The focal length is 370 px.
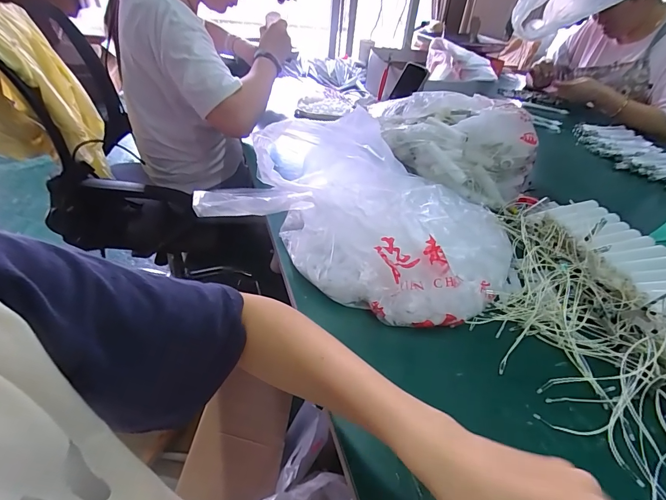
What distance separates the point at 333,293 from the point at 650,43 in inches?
45.93

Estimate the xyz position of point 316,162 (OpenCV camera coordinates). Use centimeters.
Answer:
(-2.3, -12.3, 52.3)

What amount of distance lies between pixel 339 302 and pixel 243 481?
23.71 inches

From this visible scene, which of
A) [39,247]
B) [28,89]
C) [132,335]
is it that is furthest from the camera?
[28,89]

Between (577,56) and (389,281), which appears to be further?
(577,56)

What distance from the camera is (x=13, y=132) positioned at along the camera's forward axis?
897 millimetres

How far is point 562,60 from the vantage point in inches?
45.32

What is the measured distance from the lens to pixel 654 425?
1.149 ft

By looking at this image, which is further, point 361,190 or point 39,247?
point 361,190

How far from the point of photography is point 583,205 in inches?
21.43

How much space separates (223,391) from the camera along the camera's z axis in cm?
82.6

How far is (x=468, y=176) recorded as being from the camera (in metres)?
0.62

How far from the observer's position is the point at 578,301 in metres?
0.45

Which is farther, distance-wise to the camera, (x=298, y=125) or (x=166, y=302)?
(x=298, y=125)

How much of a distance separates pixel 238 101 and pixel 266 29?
0.908 feet

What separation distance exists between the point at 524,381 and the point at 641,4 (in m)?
1.09

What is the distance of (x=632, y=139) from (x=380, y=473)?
3.378 feet

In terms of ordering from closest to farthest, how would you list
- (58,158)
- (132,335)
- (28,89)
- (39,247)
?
(39,247) < (132,335) < (28,89) < (58,158)

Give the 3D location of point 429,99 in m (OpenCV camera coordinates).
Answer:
(0.183, -0.286, 0.707)

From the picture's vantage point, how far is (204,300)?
0.28m

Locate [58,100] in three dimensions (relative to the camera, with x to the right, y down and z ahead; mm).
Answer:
(-630, -343, 865)

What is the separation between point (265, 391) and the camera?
34.23 inches

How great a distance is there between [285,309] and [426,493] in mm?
182
